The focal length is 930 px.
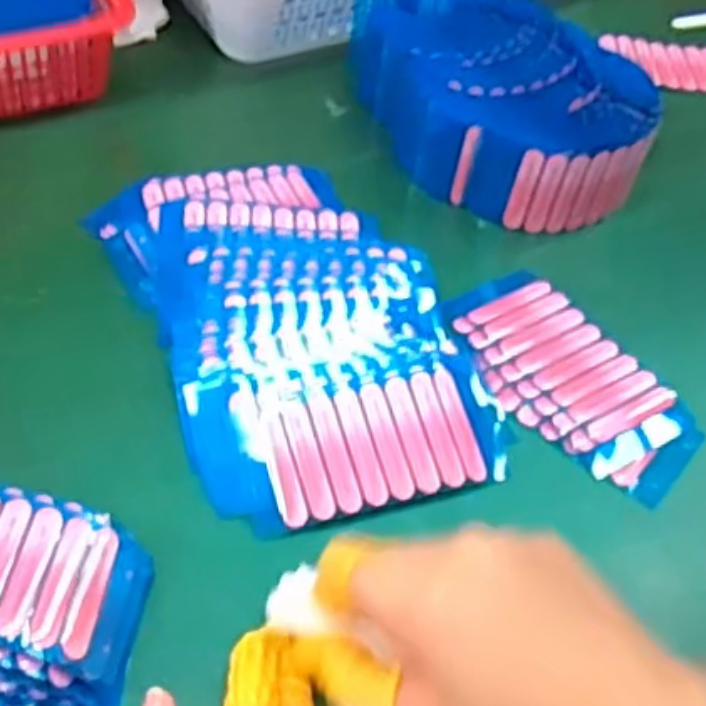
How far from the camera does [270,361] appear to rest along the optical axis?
0.417m

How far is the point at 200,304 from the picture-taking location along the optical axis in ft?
1.456

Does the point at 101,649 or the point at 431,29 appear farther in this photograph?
the point at 431,29

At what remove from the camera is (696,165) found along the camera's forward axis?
582 mm

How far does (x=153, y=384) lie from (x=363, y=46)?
281 millimetres

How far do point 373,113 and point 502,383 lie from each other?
218 millimetres

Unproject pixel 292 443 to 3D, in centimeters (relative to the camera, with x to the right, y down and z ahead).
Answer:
(-2.6, 3.8, 39.5)

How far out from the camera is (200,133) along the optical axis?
574mm

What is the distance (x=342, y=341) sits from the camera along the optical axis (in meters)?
0.428

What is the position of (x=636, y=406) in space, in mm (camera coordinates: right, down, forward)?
(129, 25, 446)

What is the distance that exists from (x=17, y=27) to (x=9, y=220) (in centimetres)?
11.7

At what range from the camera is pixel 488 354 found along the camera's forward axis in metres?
0.461

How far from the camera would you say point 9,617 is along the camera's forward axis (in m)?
0.305

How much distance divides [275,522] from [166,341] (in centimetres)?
10.6

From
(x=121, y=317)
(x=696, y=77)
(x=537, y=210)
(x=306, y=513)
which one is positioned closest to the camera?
(x=306, y=513)

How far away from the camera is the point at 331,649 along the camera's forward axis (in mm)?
321

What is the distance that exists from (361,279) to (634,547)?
0.569 ft

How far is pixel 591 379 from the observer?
1.491 ft

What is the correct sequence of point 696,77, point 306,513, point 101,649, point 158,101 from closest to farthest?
1. point 101,649
2. point 306,513
3. point 158,101
4. point 696,77

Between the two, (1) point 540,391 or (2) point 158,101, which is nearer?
(1) point 540,391

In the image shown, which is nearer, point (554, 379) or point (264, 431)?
point (264, 431)

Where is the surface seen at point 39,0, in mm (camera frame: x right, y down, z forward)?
(-185, -208, 538)

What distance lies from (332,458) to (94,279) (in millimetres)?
166
